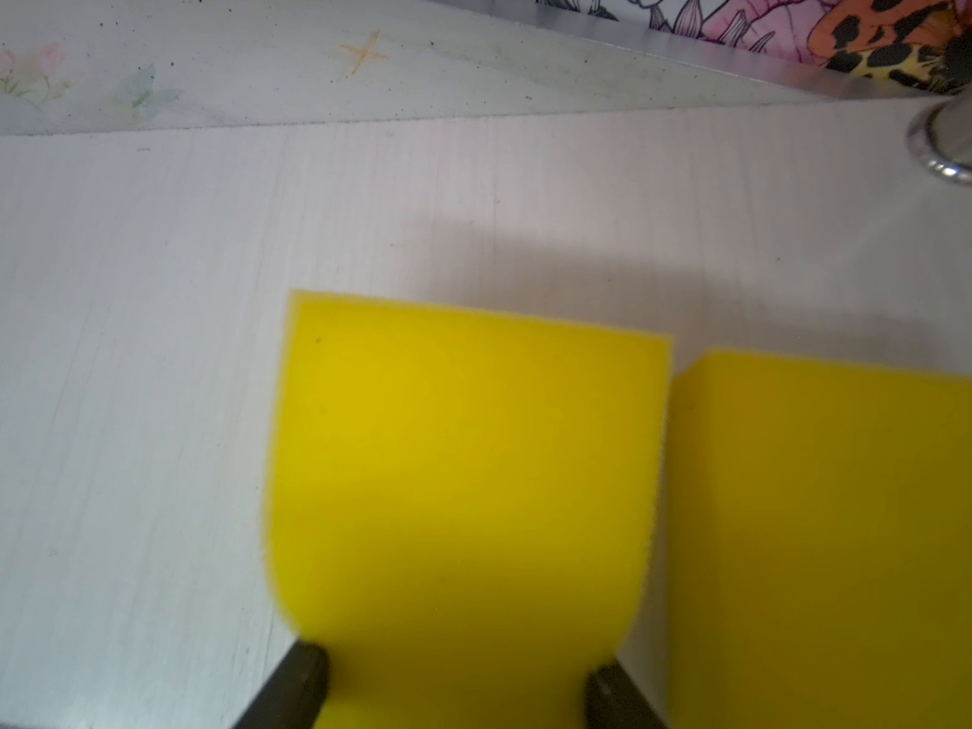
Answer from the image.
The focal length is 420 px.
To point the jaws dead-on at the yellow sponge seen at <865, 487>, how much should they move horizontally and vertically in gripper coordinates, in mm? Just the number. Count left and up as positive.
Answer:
-92, 26
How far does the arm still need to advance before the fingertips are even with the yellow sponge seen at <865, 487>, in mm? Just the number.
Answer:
9
